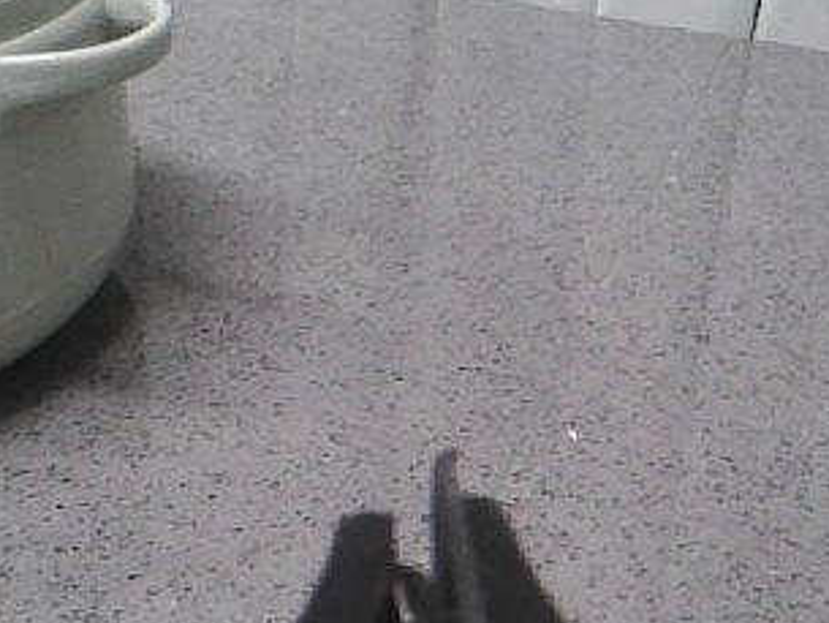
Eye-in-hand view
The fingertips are 175 mm off the countertop.
